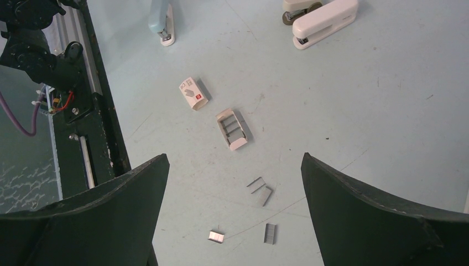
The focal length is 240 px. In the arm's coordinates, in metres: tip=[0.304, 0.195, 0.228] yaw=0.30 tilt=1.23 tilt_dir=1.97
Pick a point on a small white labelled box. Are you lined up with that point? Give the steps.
Small white labelled box: pixel (196, 99)
Going straight down, the gripper lands at: (276, 190)
Offset right in the picture ≈ -0.126 m
Offset up in the picture ≈ 0.154 m
Picture right, in the arm's axes = (cos(yaw), sin(yaw)) = (cos(0.30), sin(0.30)) = (0.955, 0.296)
Picture up, in the arm's axes = (-sin(yaw), cos(yaw)) = (-0.296, 0.955)
Move = offset right × picture right + offset up × picture up = -0.126 × (0.955, 0.296) + 0.154 × (-0.296, 0.955) = (-0.166, 0.110) m
Target = tip + move = (0.304, 0.195) + (-0.166, 0.110) = (0.138, 0.305) m
Length of the move = √((-0.166)² + 0.110²) = 0.199 m
Lined up (within 0.02 m)? 0.199 ≥ 0.02, so no
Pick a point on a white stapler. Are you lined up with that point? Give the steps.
White stapler: pixel (160, 18)
Going straight down, the gripper lands at: (276, 190)
Offset right in the picture ≈ -0.193 m
Offset up in the picture ≈ 0.318 m
Picture right, in the arm's axes = (cos(yaw), sin(yaw)) = (cos(0.30), sin(0.30)) = (0.955, 0.296)
Picture up, in the arm's axes = (-sin(yaw), cos(yaw)) = (-0.296, 0.955)
Move = offset right × picture right + offset up × picture up = -0.193 × (0.955, 0.296) + 0.318 × (-0.296, 0.955) = (-0.278, 0.247) m
Target = tip + move = (0.304, 0.195) + (-0.278, 0.247) = (0.026, 0.442) m
Length of the move = √((-0.278)² + 0.247²) = 0.372 m
Lined up (within 0.02 m)? 0.372 ≥ 0.02, so no
